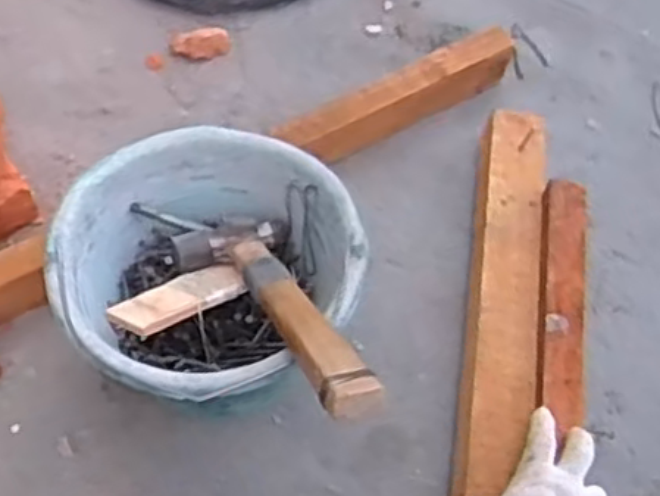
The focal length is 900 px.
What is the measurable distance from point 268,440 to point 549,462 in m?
0.265

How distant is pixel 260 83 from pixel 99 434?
482mm

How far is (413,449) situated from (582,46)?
61.0 centimetres

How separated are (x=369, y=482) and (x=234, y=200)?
301mm

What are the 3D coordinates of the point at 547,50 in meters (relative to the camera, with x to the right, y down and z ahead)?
(0.272, -0.241, 1.169)

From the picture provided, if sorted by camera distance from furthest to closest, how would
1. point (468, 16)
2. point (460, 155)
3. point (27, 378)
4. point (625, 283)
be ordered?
point (468, 16) → point (460, 155) → point (625, 283) → point (27, 378)

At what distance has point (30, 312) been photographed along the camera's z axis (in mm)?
916

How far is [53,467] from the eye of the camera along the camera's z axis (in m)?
0.816

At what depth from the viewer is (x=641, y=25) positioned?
3.917 ft

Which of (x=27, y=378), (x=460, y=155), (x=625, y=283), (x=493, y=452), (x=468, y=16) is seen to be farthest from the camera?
(x=468, y=16)

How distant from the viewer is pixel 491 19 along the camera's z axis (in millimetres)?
1222

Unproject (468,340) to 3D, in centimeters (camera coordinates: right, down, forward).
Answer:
(13.6, 9.2, 88.1)

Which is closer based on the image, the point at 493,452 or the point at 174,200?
the point at 493,452

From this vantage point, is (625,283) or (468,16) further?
(468,16)

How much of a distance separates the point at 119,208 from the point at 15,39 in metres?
0.408

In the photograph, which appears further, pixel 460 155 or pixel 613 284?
pixel 460 155

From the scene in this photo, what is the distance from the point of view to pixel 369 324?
3.058 ft

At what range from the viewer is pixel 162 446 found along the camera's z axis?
829 millimetres

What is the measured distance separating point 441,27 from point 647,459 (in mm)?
594

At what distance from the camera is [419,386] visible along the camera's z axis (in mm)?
880

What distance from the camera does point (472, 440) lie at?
80.3 cm

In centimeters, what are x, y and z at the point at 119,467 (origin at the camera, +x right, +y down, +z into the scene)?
(-19.6, 20.4, 81.6)

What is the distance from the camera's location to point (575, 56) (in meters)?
1.170
